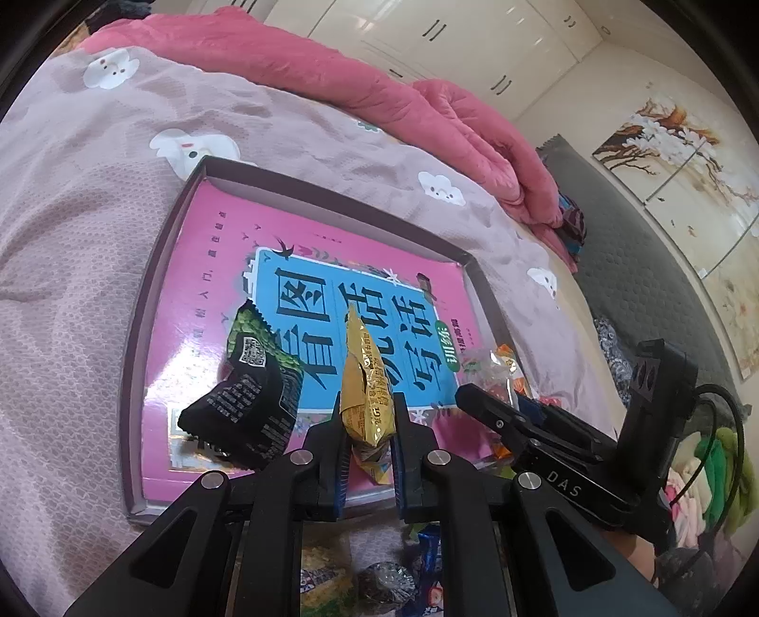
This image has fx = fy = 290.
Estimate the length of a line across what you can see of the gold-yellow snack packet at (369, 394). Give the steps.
Physical span ≈ 1.7 cm
Edges: (340, 396), (389, 393)
Span in the image = √((389 - 340)² + (396 - 393)²) = 49 px
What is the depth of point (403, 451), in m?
0.08
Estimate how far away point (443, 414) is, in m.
0.21
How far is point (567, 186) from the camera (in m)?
1.37
